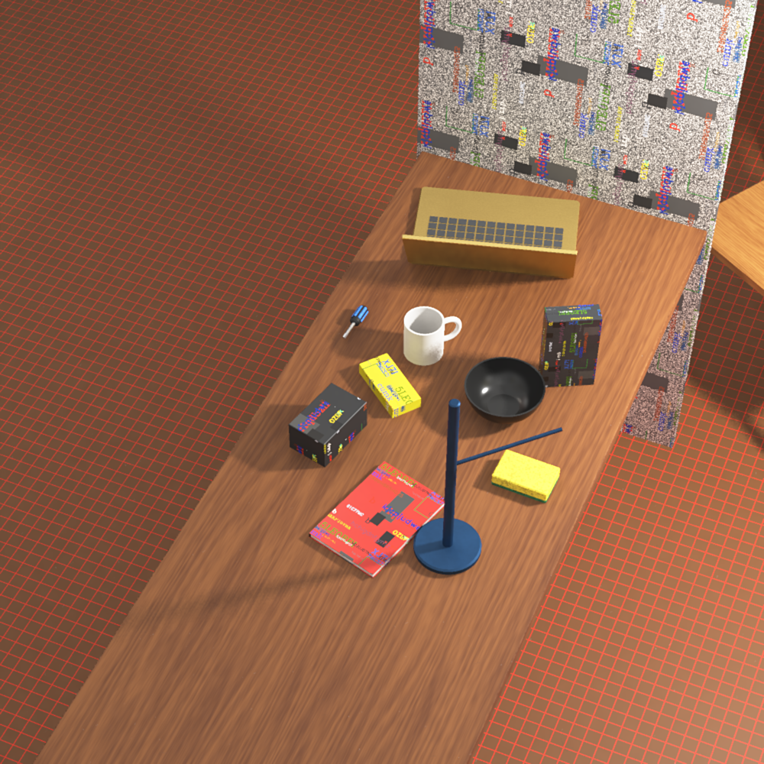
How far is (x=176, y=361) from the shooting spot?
13.874 feet

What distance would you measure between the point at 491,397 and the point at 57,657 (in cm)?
108.1

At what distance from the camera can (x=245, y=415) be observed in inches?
162.06

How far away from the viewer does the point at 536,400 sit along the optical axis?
323.8 cm

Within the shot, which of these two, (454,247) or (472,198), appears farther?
(472,198)

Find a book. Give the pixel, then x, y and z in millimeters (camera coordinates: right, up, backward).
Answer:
[377,519], at (-7, -232, -3077)

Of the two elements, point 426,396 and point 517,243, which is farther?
point 517,243

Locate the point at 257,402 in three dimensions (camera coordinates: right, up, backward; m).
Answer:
(-0.284, -0.046, -4.145)

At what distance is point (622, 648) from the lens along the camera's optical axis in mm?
3696

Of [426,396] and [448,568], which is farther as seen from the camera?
[426,396]

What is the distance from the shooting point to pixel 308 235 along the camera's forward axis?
4519 mm

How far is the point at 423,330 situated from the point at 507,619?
0.645m

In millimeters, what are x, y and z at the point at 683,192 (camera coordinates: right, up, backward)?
(585, 368, -3533)

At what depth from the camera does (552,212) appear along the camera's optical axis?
11.792 feet

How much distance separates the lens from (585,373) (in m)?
3.275

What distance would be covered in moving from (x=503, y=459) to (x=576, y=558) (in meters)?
0.768

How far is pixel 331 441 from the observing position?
3139 millimetres

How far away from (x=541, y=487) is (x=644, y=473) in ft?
3.125
